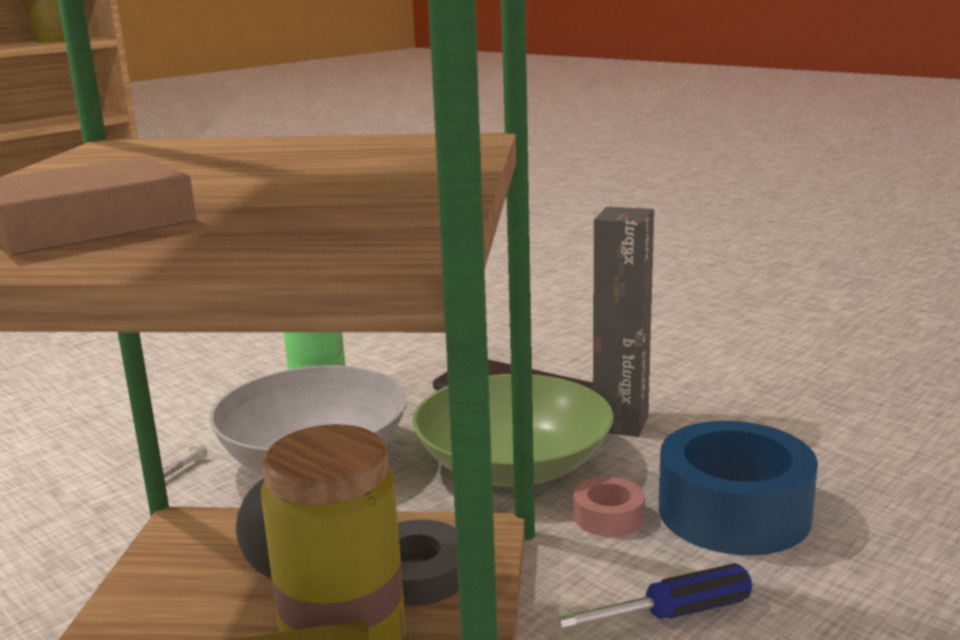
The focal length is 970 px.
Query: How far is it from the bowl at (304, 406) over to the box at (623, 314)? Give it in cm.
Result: 29.1 cm.
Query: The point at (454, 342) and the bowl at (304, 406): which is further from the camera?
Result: The bowl at (304, 406).
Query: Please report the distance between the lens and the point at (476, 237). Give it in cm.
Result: 31.7 cm.
